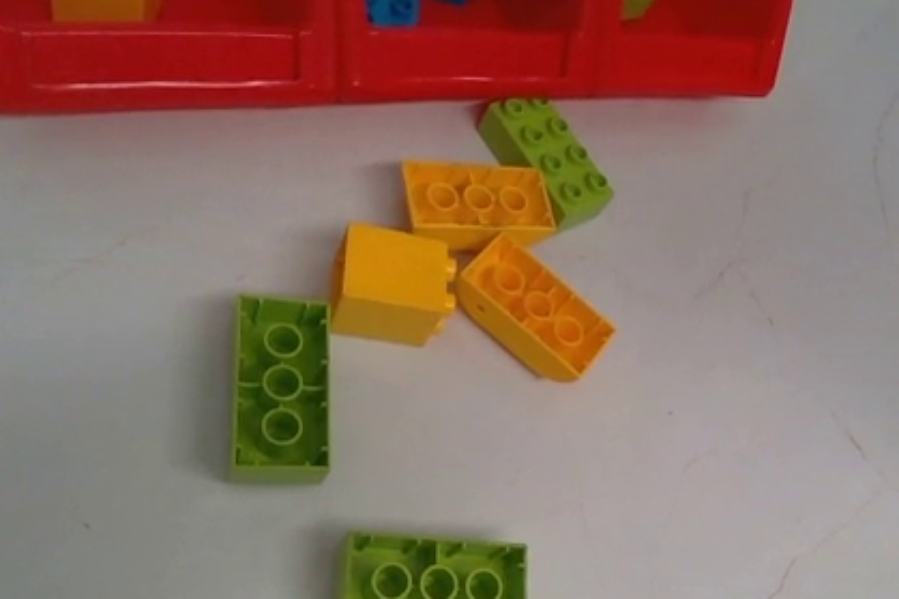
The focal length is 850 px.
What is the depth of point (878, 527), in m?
0.408
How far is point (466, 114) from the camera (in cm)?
39.5
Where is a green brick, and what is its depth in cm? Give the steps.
Pixel: (279, 447)
Edges: (279, 299), (279, 481)
Span in the image = 481 - 299 = 182 px
Actual span ≈ 6.5 cm
Distance from the camera = focal length × actual span / span in the image = 850 × 6.5 / 182 = 30.4 cm
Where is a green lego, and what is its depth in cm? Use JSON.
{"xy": [398, 578], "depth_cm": 28.4}
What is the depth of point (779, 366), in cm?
42.0
